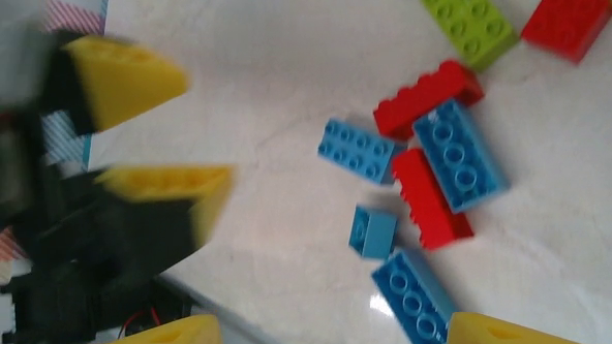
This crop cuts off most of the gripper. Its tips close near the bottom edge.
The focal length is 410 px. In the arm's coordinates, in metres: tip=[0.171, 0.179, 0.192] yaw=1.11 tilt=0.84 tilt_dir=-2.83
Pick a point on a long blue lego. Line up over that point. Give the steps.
Long blue lego: pixel (467, 172)
Where the gripper would land: (528, 264)
Offset right in the image ≈ -0.027 m
Offset up in the image ≈ 0.056 m
Image right, in the arm's axes = (cos(yaw), sin(yaw)) = (cos(1.11), sin(1.11)) = (0.445, 0.896)
Image up, in the arm's axes = (-sin(yaw), cos(yaw)) = (-0.896, 0.445)
Move = offset right × image right + offset up × image up = -0.027 × (0.445, 0.896) + 0.056 × (-0.896, 0.445) = (-0.062, 0.001) m
Target = tip + move = (0.171, 0.179) + (-0.062, 0.001) = (0.109, 0.180) m
Length of the move = √((-0.062)² + 0.001²) = 0.062 m
Lined up before moving (within 0.02 m)? 0.062 ≥ 0.02, so no
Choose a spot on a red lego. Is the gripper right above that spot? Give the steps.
Red lego: pixel (453, 81)
Where the gripper would land: (528, 264)
Offset right in the image ≈ -0.027 m
Offset up in the image ≈ 0.109 m
Image right, in the arm's axes = (cos(yaw), sin(yaw)) = (cos(1.11), sin(1.11)) = (0.445, 0.896)
Image up, in the arm's axes = (-sin(yaw), cos(yaw)) = (-0.896, 0.445)
Move = offset right × image right + offset up × image up = -0.027 × (0.445, 0.896) + 0.109 × (-0.896, 0.445) = (-0.110, 0.024) m
Target = tip + move = (0.171, 0.179) + (-0.110, 0.024) = (0.061, 0.203) m
Length of the move = √((-0.110)² + 0.024²) = 0.113 m
Lined up (within 0.02 m)? 0.113 ≥ 0.02, so no
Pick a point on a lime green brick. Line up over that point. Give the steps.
Lime green brick: pixel (471, 22)
Where the gripper would land: (528, 264)
Offset right in the image ≈ -0.017 m
Offset up in the image ≈ 0.148 m
Image right, in the arm's axes = (cos(yaw), sin(yaw)) = (cos(1.11), sin(1.11)) = (0.445, 0.896)
Image up, in the arm's axes = (-sin(yaw), cos(yaw)) = (-0.896, 0.445)
Move = offset right × image right + offset up × image up = -0.017 × (0.445, 0.896) + 0.148 × (-0.896, 0.445) = (-0.140, 0.051) m
Target = tip + move = (0.171, 0.179) + (-0.140, 0.051) = (0.031, 0.230) m
Length of the move = √((-0.140)² + 0.051²) = 0.149 m
Lined up before moving (within 0.02 m)? 0.149 ≥ 0.02, so no
